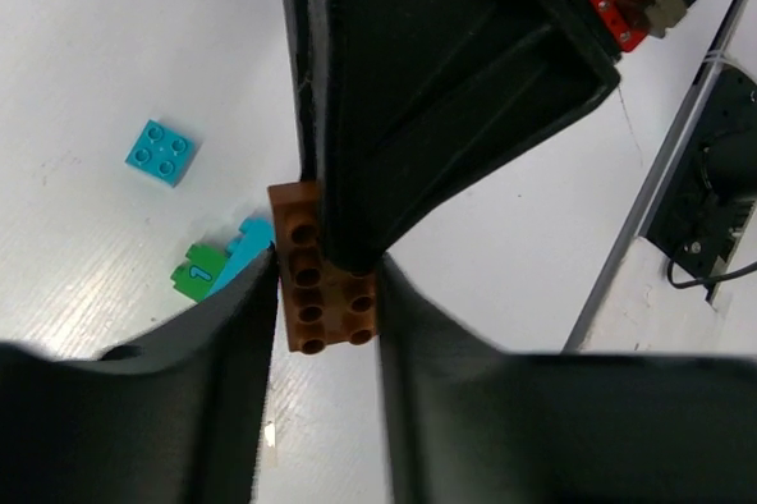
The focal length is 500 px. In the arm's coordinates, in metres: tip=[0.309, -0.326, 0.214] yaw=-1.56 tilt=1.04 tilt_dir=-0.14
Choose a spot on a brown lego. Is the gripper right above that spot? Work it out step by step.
Brown lego: pixel (322, 299)
Going straight down, the gripper lands at: (326, 259)
Gap right in the image ≈ -0.001 m
Gap up in the image ≈ -0.011 m
Image right, in the arm's axes = (cos(yaw), sin(yaw)) = (cos(-1.56), sin(-1.56)) = (0.011, -1.000)
Image up, in the arm's axes = (-sin(yaw), cos(yaw)) = (1.000, 0.011)
Move = gap right · image right + gap up · image up = -0.001 · (0.011, -1.000) + (-0.011) · (1.000, 0.011) = (-0.011, 0.001) m
Target = tip + move = (0.309, -0.326) + (-0.011, 0.001) = (0.298, -0.325) m
Distance to move = √((-0.011)² + 0.001²) = 0.011 m
Lined up (within 0.02 m)? 0.011 < 0.02, so yes
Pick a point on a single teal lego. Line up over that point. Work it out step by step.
Single teal lego: pixel (159, 152)
Going straight down, the gripper lands at: (326, 259)
Gap right in the image ≈ -0.069 m
Gap up in the image ≈ 0.068 m
Image right, in the arm's axes = (cos(yaw), sin(yaw)) = (cos(-1.56), sin(-1.56)) = (0.011, -1.000)
Image up, in the arm's axes = (-sin(yaw), cos(yaw)) = (1.000, 0.011)
Move = gap right · image right + gap up · image up = -0.069 · (0.011, -1.000) + 0.068 · (1.000, 0.011) = (0.067, 0.070) m
Target = tip + move = (0.309, -0.326) + (0.067, 0.070) = (0.376, -0.256) m
Distance to move = √(0.067² + 0.070²) = 0.097 m
Already lined up (within 0.02 m)? 0.097 ≥ 0.02, so no
